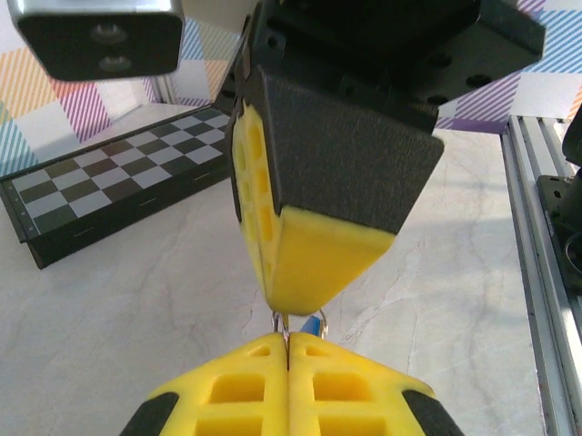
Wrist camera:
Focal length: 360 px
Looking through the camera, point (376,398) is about 63 millimeters away.
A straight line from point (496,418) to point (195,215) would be 367 millimeters long.
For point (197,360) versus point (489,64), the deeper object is point (197,360).
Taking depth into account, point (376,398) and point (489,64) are 88 millimeters apart.
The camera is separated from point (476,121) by 652 millimeters.
